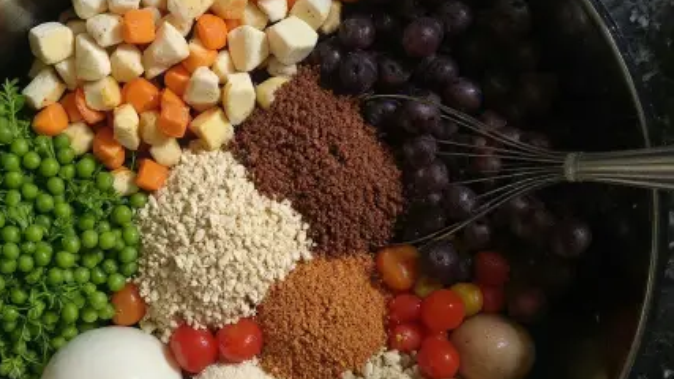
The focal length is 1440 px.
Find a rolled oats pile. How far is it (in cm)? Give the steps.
Pixel: (213, 245)
Edge pixels: (158, 333), (251, 183)
Size in pixels = sqrt((251 - 158)**2 + (333 - 183)**2) = 176 px
Physical size ~ 9.7 cm
Distance = focal length * physical size / size in pixels = 1440 * 9.7 / 176 = 79.4 cm
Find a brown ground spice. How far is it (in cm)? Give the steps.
Pixel: (324, 166)
Edge pixels: (273, 103), (387, 242)
Size in pixels = sqrt((387 - 273)**2 + (242 - 103)**2) = 180 px
Physical size ~ 9.8 cm
Distance = focal length * physical size / size in pixels = 1440 * 9.8 / 180 = 78.4 cm
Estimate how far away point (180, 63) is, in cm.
79.8
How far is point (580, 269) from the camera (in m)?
0.773
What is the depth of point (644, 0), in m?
0.797
